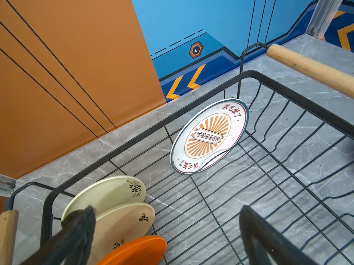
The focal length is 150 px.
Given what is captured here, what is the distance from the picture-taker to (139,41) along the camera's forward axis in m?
0.367

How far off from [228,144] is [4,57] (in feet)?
1.657

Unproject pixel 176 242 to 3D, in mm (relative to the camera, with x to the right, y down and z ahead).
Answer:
(-2, 207, 302)

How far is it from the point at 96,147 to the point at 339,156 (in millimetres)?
612

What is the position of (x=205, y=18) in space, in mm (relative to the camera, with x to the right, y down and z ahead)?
(75, -285, 398)

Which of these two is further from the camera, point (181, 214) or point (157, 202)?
point (157, 202)

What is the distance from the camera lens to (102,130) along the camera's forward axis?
0.508 meters

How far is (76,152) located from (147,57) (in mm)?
367

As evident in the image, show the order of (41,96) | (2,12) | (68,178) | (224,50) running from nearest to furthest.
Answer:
(2,12) → (41,96) → (68,178) → (224,50)

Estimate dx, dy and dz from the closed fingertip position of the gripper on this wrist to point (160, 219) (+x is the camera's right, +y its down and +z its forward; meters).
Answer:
(-0.030, 0.131, 0.234)

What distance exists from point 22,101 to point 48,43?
0.527ft

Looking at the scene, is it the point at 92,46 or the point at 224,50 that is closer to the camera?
the point at 92,46

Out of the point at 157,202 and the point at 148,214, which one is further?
the point at 157,202

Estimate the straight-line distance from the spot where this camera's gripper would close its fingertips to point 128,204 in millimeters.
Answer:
167

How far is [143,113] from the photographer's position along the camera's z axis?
20.93 inches

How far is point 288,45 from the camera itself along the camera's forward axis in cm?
53.8

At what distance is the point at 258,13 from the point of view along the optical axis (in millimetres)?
456

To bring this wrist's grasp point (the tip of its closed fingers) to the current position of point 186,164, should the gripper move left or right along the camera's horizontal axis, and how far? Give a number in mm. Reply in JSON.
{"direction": "right", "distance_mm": 26}

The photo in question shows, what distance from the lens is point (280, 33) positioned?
54.3cm

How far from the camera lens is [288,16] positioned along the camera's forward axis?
0.509 metres

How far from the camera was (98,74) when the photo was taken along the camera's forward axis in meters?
0.379

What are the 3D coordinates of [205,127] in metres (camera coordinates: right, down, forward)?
(0.052, -0.010, 0.285)

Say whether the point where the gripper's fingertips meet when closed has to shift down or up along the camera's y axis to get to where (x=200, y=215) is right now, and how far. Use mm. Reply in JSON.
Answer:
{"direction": "down", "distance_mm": 115}

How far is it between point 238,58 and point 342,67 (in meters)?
0.274

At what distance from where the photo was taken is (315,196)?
29.9 centimetres

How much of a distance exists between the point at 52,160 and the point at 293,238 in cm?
69.1

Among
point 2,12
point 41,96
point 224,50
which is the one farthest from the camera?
point 224,50
